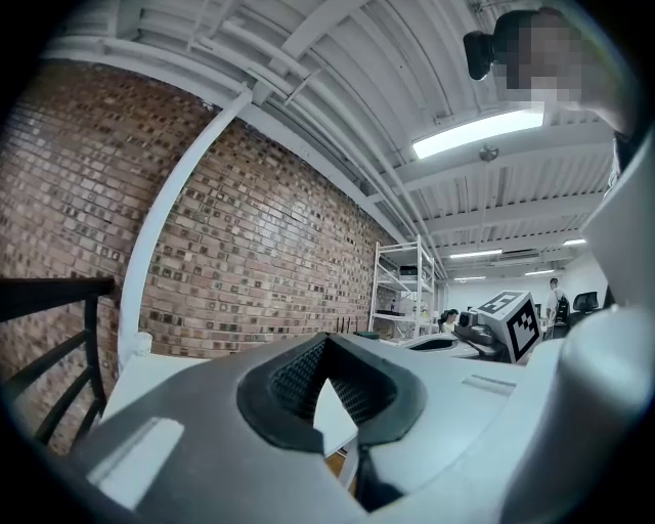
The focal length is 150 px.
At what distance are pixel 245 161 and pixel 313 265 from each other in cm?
100.7

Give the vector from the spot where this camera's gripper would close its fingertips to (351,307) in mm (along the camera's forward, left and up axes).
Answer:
(1645, -266, -526)

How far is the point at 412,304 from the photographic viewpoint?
102.29 inches

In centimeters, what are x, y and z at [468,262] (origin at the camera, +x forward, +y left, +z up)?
(412.7, -466.1, -14.7)

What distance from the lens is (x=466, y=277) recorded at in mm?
4152

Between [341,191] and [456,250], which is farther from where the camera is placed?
[456,250]

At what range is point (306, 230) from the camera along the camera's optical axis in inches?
52.85

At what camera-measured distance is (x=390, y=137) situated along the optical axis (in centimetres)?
151.4

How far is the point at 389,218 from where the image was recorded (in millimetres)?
3249

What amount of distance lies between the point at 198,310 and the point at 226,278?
0.817 feet

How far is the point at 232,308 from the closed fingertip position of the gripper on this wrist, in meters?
0.976

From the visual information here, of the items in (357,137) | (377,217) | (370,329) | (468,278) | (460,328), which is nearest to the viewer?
(460,328)

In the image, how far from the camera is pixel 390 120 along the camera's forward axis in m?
1.296

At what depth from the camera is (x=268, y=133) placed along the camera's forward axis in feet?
3.452

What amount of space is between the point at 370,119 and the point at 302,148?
2.819 ft

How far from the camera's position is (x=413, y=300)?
263.2 cm

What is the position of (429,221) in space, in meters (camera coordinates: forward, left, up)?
(3.417, -2.521, 0.913)

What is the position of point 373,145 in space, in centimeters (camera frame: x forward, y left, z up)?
(133.8, -45.5, 114.0)

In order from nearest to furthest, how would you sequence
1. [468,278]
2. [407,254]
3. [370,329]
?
[370,329]
[407,254]
[468,278]

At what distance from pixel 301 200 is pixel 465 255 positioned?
16.322 feet

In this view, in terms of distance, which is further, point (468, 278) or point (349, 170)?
point (468, 278)

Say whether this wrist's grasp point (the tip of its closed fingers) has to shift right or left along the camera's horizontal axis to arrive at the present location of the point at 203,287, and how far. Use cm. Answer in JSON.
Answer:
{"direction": "left", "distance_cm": 71.3}

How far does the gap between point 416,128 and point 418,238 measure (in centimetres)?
138.6

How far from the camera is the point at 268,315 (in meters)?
1.013

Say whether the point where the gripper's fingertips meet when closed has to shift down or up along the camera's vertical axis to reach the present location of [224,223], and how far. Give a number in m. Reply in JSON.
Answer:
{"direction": "up", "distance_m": 0.268}

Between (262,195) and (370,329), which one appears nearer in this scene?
(262,195)

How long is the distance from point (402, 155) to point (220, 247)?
2278 mm
